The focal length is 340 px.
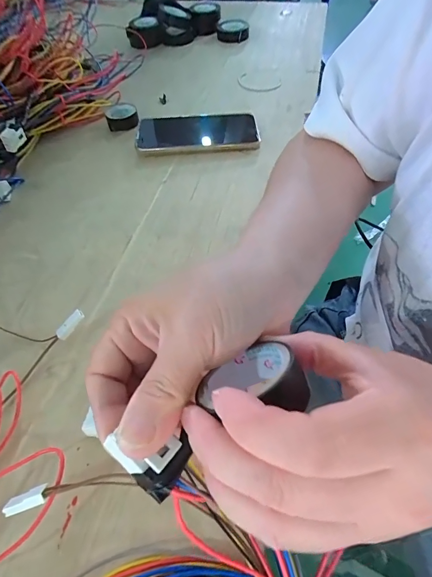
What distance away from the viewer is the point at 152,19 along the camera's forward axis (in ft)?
2.224

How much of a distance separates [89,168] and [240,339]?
1.244 feet

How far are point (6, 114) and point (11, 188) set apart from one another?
0.110 metres

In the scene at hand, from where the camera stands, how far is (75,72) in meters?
0.486

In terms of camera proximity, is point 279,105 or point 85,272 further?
point 279,105

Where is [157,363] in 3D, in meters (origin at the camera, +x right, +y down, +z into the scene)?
(-0.025, 0.032, 0.145)

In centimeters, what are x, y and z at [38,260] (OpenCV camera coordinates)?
(-18.3, -2.9, 35.0)

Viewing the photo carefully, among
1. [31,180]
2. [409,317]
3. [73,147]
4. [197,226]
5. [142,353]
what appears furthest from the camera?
[73,147]

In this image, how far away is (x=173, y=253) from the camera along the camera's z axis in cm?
34.2

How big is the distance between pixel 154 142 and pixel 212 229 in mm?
186

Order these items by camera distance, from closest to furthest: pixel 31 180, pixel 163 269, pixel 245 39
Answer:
pixel 163 269 → pixel 31 180 → pixel 245 39

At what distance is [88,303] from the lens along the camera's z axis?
31.1cm

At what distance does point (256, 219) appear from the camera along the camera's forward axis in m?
0.234

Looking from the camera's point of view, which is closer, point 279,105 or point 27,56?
point 27,56

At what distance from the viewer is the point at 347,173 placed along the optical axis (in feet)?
0.851

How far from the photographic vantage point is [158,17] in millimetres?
682

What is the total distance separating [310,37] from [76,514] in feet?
2.770

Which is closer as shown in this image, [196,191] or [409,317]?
[409,317]

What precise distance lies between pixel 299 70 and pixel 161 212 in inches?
16.06

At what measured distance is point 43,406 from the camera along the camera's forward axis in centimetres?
26.0

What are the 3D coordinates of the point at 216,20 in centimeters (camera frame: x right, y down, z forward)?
(0.0, -54.7, 69.5)

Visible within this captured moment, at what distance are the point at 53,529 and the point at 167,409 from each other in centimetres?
15.1

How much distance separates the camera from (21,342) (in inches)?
11.40
